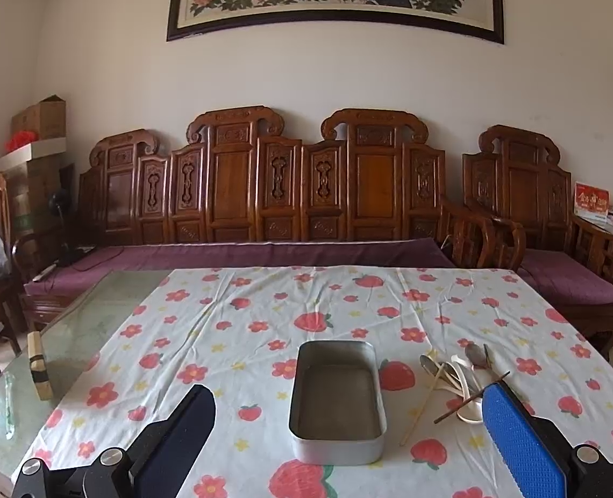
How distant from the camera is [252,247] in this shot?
59.45 inches

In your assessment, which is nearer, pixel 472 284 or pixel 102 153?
pixel 472 284

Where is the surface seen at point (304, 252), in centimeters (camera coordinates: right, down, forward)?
(-1.1, 1.5, 142.9)

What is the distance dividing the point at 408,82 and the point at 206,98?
1.034m

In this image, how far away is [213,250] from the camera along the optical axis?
150.2 cm

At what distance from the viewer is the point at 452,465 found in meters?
0.324

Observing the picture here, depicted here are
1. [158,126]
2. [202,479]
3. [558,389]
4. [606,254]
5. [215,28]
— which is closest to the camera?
[202,479]

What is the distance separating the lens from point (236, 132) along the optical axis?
1.576 meters

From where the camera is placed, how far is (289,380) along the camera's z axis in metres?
0.512

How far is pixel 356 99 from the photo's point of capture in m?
1.519

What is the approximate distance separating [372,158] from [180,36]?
4.189 feet

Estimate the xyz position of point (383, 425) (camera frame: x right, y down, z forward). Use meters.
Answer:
(0.091, 0.214, 0.355)

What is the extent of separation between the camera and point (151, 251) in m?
1.530

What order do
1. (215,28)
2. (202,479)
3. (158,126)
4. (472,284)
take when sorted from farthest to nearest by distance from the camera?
(158,126), (215,28), (472,284), (202,479)

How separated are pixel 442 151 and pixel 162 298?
1388mm

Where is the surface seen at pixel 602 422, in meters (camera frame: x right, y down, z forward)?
(0.476, 0.268, 0.316)

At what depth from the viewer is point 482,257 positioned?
100.9 cm

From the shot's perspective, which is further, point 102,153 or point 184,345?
point 102,153

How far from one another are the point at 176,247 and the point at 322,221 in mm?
734

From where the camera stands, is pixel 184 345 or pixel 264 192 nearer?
pixel 184 345

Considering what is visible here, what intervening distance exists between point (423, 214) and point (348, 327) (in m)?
1.052

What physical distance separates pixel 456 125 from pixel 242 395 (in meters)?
1.589

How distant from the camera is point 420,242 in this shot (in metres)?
1.483
